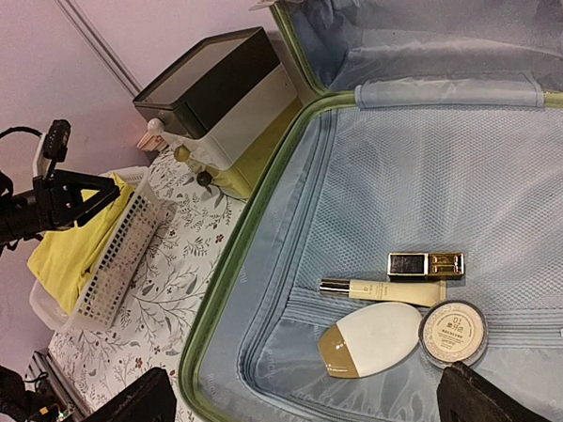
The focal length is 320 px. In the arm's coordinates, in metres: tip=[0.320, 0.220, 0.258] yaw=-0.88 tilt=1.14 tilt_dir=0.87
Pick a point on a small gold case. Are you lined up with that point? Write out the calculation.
Small gold case: pixel (427, 264)
Going straight down, the gripper lands at: (389, 411)
Gap right in the picture ≈ 0.053 m
Gap up in the picture ≈ 0.129 m
Picture right, in the arm's axes = (cos(yaw), sin(yaw)) = (cos(-0.88), sin(-0.88)) = (0.637, -0.771)
Picture up, in the arm's axes = (-sin(yaw), cos(yaw)) = (0.771, 0.637)
Move = gap right × picture right + gap up × picture up = 0.053 × (0.637, -0.771) + 0.129 × (0.771, 0.637) = (0.133, 0.041) m
New position = tip + move = (0.320, 0.220) + (0.133, 0.041) = (0.453, 0.261) m
Distance to move = √(0.133² + 0.041²) = 0.139 m
Lined up (within 0.02 m)? 0.139 ≥ 0.02, so no
